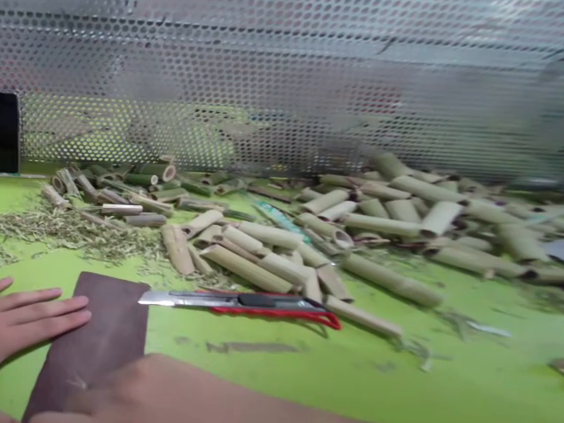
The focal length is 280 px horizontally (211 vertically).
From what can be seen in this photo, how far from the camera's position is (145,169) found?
1.529ft

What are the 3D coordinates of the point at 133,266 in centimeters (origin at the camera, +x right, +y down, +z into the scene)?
(-13.3, 8.3, 30.6)

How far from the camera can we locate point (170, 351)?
0.812 feet

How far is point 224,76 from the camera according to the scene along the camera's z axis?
51.6cm

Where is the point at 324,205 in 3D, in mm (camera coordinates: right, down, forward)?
(56, -13, 570)

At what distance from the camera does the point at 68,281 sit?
24.1 cm

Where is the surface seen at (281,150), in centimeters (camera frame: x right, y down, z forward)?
(0.6, -15.5, 68.0)

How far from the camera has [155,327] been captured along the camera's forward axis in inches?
10.15

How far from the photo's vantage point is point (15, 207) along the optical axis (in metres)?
0.28

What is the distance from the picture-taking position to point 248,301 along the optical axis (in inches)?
12.90

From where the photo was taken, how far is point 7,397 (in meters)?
0.14

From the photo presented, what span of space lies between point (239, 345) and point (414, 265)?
0.31m

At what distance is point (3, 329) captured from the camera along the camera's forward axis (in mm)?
144

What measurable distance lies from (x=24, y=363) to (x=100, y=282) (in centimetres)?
11.9
